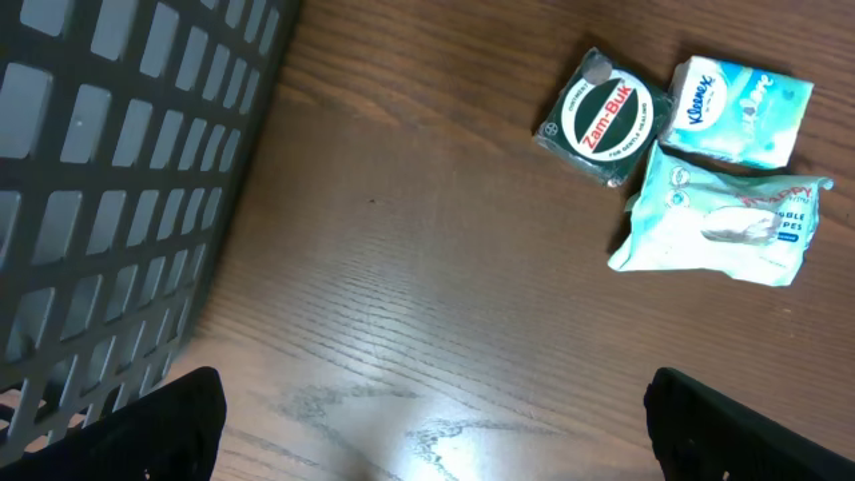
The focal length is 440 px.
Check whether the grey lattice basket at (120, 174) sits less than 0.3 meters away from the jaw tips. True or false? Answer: True
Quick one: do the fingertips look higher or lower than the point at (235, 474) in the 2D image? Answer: Higher
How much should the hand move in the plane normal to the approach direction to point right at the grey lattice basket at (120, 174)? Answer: Left by 0.118 meters / up by 0.023 meters
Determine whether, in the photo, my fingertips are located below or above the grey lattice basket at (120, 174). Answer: Below
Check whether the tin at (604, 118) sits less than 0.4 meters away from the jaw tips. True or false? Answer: True
